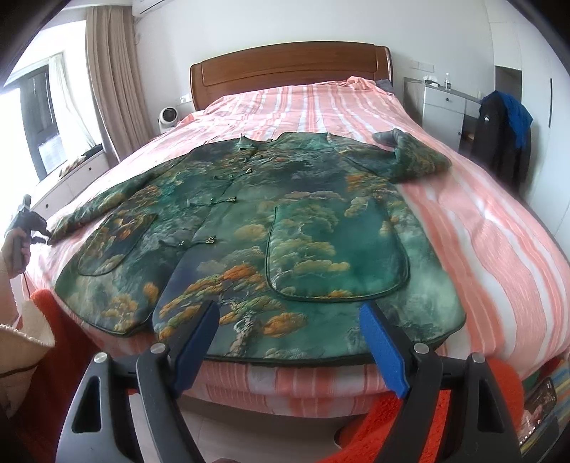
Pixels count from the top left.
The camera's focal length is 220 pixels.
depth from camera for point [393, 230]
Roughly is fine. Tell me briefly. 9 inches from the camera.
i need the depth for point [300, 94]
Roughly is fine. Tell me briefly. Somewhere near 55 inches.
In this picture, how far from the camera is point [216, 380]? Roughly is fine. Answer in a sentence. The camera is 7 inches from point [216, 380].
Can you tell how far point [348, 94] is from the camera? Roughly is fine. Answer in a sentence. Point [348, 94] sits about 55 inches away.
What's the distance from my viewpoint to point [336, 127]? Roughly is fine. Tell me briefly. Depth: 30 inches.
